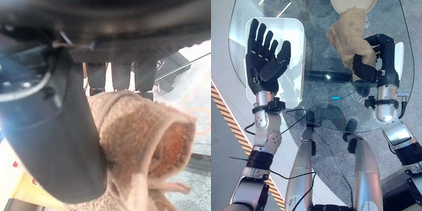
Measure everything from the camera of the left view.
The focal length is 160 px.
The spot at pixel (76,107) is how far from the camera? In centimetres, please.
6.4
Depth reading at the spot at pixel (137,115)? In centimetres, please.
8.2
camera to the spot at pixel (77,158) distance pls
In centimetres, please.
7.0
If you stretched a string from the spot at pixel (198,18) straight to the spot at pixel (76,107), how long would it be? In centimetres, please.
5.2
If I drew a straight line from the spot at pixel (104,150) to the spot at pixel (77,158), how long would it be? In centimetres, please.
1.9
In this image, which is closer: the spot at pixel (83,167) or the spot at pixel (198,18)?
spot at pixel (198,18)
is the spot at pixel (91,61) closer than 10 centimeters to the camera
yep
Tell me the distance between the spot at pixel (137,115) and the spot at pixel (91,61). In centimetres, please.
3.6
